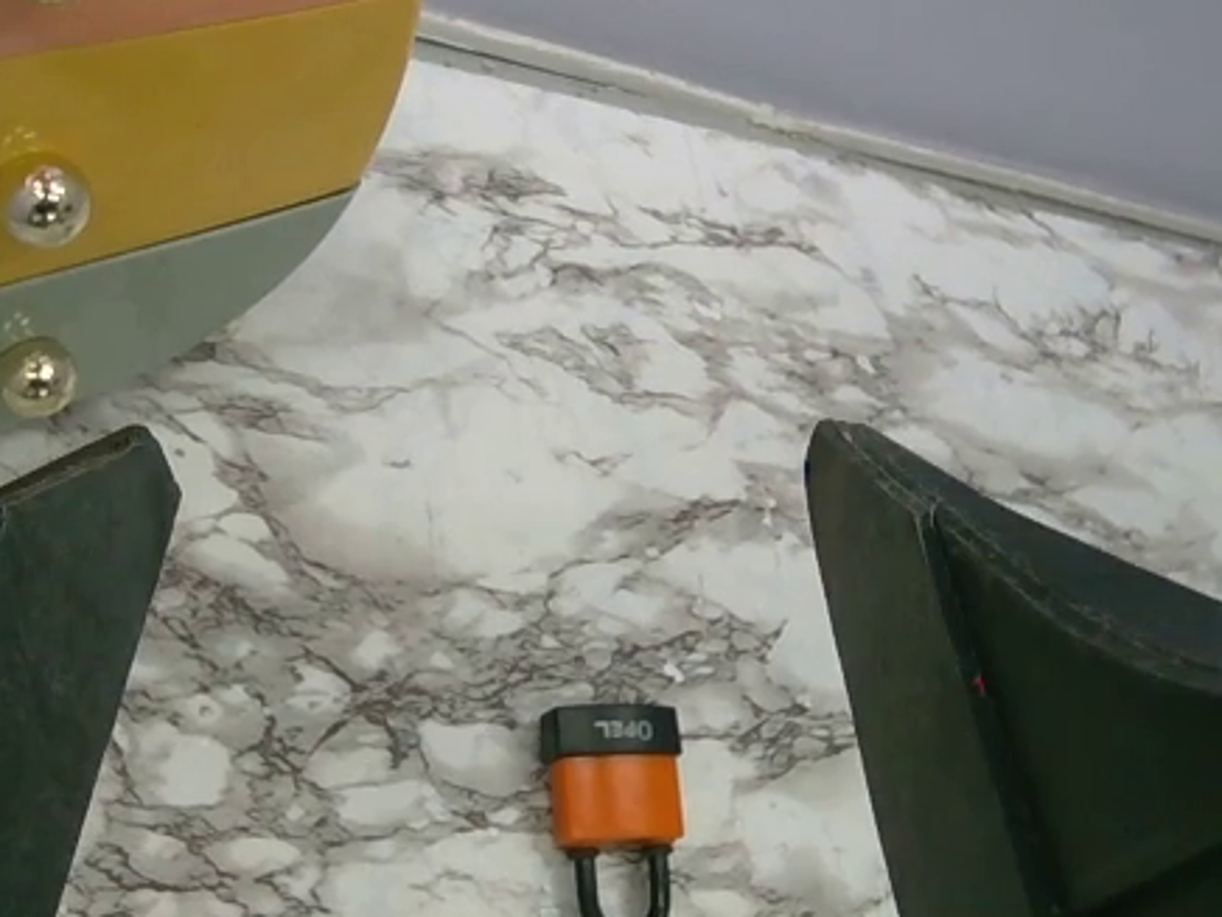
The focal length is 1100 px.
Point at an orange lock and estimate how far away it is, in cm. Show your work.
Pixel: (606, 752)
Edge pixels: (556, 830), (682, 825)
Size in pixels = √((682 − 556)² + (830 − 825)²) = 126 px
Actual size ≈ 4.2 cm
Depth = focal length × actual size / size in pixels = 1100 × 4.2 / 126 = 36.7 cm
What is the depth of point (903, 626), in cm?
11.3
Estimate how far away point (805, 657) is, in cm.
43.0
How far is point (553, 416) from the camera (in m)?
0.455
